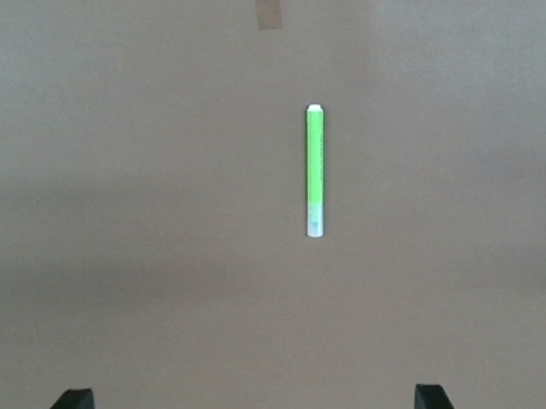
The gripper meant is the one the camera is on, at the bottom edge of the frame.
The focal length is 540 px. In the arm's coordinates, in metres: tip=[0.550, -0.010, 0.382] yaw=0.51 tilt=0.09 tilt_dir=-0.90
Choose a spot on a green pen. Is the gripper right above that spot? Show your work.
Green pen: at (312, 113)
Spot straight below the gripper: (275, 184)
Offset right in the picture ≈ 0.039 m
Offset up in the picture ≈ 0.071 m
Picture right, in the arm's axes = (cos(yaw), sin(yaw)) = (cos(0.51), sin(0.51)) = (0.873, 0.488)
Picture up, in the arm's axes = (-sin(yaw), cos(yaw)) = (-0.488, 0.873)
Move = offset right × picture right + offset up × picture up = 0.039 × (0.873, 0.488) + 0.071 × (-0.488, 0.873) = (-0.001, 0.081) m
Target = tip + move = (0.550, -0.010) + (-0.001, 0.081) = (0.549, 0.071) m
Length of the move = √((-0.001)² + 0.081²) = 0.081 m
Lined up (within 0.02 m)? 0.081 ≥ 0.02, so no
